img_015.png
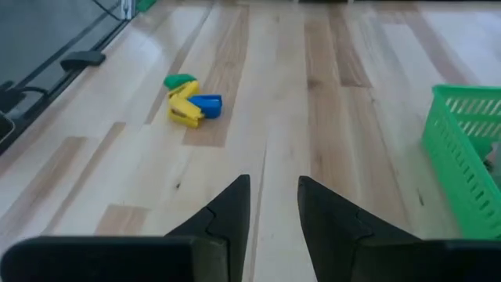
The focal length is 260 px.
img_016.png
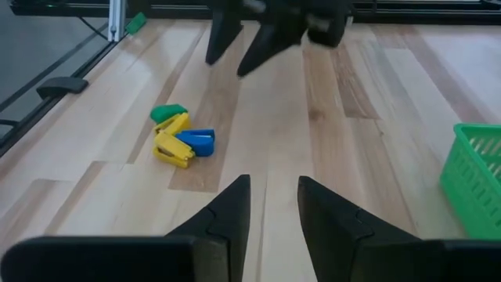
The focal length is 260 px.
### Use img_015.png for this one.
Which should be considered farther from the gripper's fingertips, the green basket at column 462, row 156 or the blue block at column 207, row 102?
blue block

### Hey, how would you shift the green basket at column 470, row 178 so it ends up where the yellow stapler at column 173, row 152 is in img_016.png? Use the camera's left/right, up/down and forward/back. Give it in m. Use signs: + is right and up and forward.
[-0.236, 0.018, 0.055]

